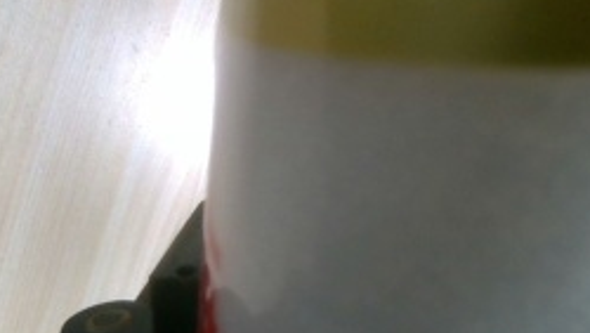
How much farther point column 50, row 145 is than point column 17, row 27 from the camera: 0.026 m.
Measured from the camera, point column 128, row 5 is 0.212 m away.
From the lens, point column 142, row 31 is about 0.225 m away.
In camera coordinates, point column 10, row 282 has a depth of 0.196 m.
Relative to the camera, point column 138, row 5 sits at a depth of 0.218 m.
